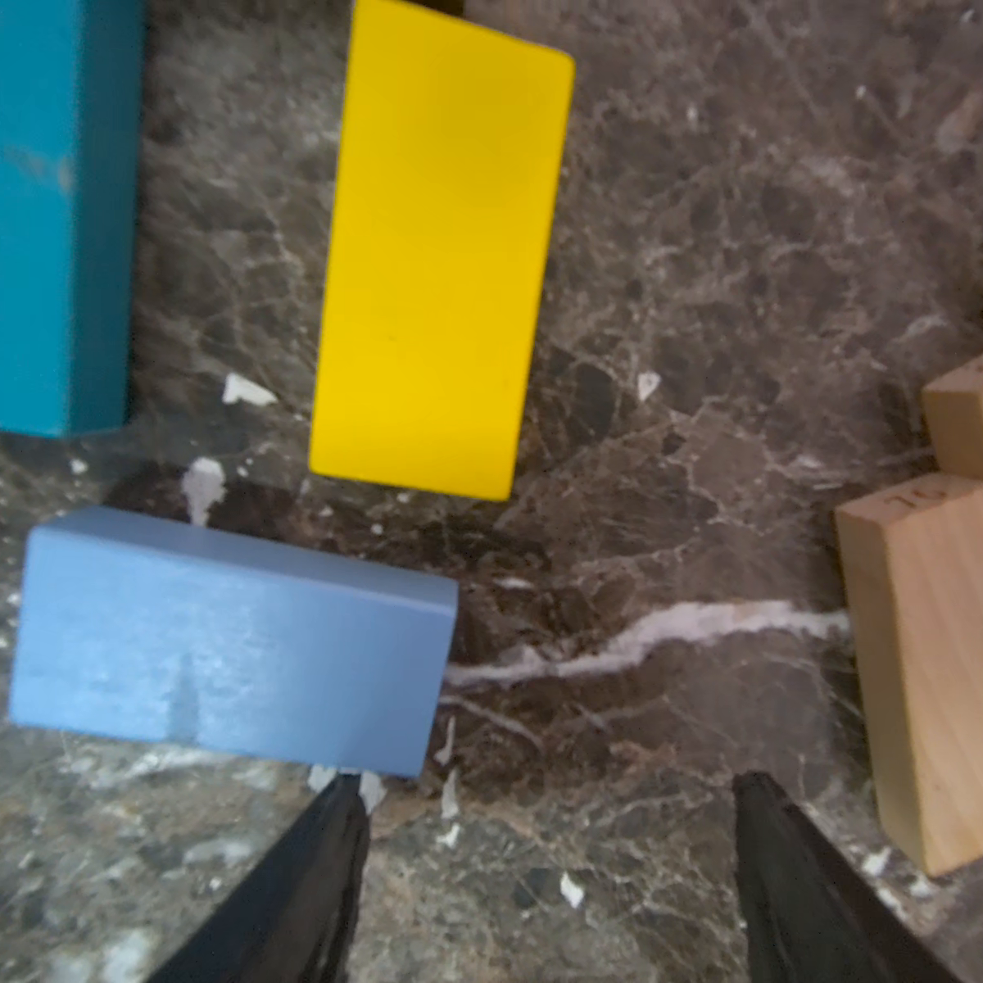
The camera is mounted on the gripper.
Q1. What's the planar correction from the current tool axis to the slightly yellow block at (459, 97) in m?
A1. left: 0.013 / up: 0.099

Q2. What's the planar correction from the current tool axis to the pale-blue block at (213, 640) in m?
A2. left: 0.051 / up: 0.032

Q3. Would moving the gripper 0.012 m in its pointing direction leave it still before the slightly yellow block at (459, 97)?
A3. yes

